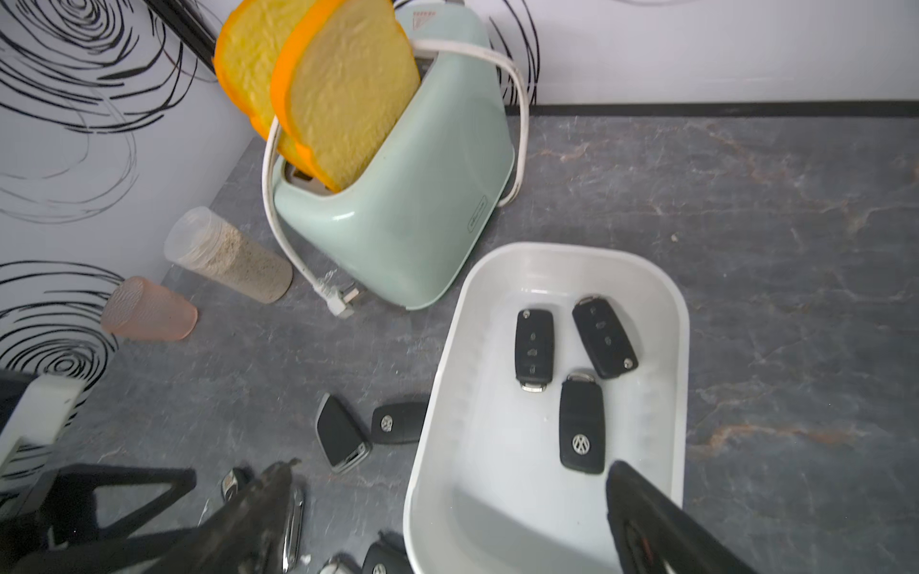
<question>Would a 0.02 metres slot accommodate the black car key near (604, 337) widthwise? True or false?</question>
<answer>false</answer>
